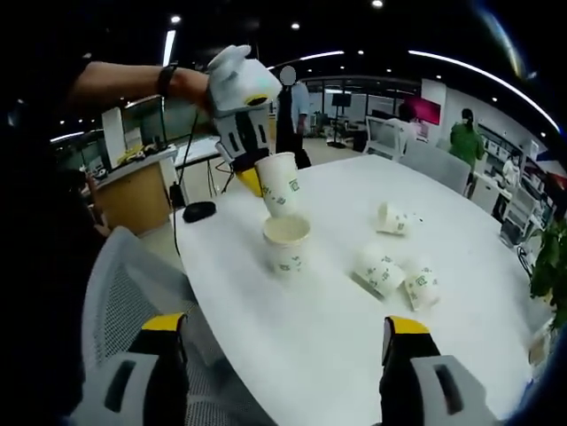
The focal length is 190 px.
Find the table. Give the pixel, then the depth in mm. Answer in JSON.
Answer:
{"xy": [328, 346], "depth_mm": 218}

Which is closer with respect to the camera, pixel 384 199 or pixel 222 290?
pixel 222 290

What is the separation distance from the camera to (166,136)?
436.9cm

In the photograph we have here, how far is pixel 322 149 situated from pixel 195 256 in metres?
3.782

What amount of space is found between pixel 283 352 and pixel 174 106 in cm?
624.3

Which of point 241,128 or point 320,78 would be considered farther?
point 320,78

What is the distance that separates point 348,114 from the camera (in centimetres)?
417.4

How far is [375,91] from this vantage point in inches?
136.71

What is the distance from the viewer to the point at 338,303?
0.275 meters

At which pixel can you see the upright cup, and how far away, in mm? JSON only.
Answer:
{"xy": [287, 243], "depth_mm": 261}

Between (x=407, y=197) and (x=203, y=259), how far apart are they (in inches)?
27.13

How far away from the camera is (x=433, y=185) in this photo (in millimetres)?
719

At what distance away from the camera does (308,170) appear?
0.749 metres

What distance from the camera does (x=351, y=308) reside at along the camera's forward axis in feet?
0.876

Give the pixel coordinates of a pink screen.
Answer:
[426, 111]

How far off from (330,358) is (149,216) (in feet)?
6.451

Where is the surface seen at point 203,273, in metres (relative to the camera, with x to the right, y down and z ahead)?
(-0.154, 0.092, 0.327)

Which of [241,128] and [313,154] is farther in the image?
[313,154]

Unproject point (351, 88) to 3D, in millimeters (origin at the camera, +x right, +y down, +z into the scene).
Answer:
(1854, -3772, 3836)

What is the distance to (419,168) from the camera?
206.3 centimetres
